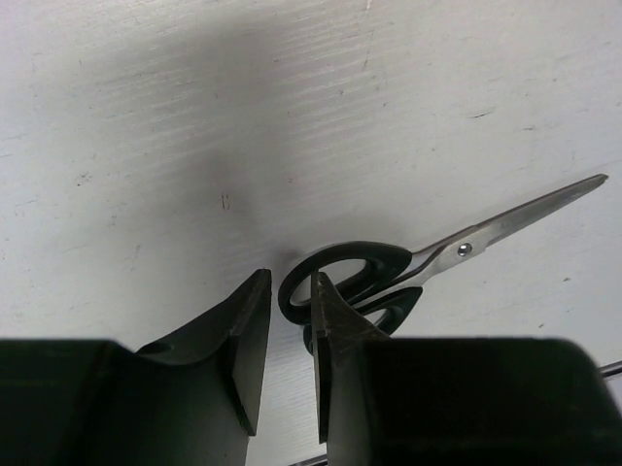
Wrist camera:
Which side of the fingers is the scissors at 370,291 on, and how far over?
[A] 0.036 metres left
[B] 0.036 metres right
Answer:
B
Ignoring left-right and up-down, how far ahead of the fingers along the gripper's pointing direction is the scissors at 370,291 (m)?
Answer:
0.010 metres
